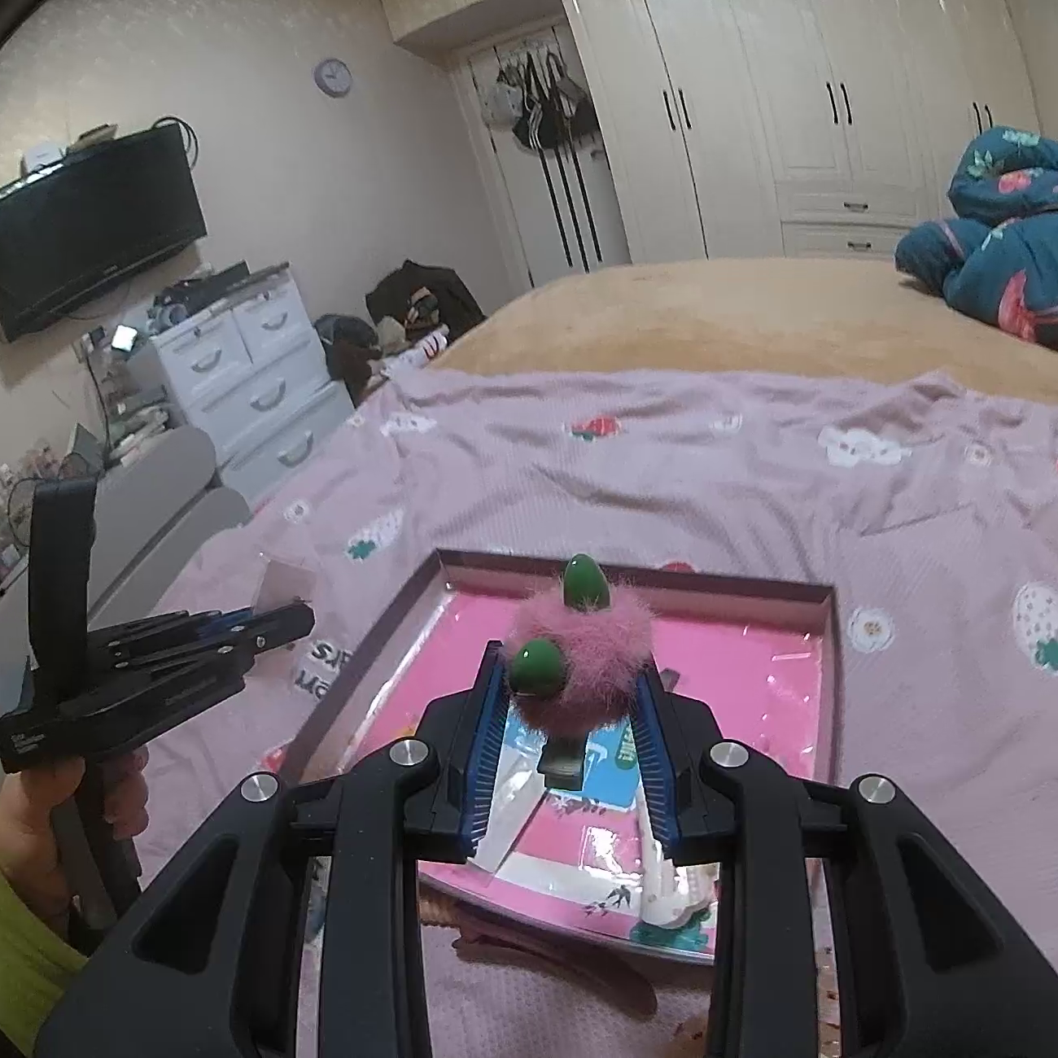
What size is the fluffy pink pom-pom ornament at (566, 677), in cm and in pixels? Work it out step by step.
Actual size: about 3.9 cm
Opposite edges: (545, 733), (604, 580)
Size in the image = sqrt((604 - 545)^2 + (733 - 580)^2) = 164 px
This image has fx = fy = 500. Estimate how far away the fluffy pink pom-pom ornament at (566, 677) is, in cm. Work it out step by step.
Depth = focal length * actual size / size in the image = 500 * 3.9 / 164 = 11.9 cm
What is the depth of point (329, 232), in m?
1.702
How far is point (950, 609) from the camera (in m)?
0.265
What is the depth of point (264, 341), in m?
1.212
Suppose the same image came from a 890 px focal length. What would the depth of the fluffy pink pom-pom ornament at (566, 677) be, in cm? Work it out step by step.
Depth = focal length * actual size / size in the image = 890 * 3.9 / 164 = 21.2 cm
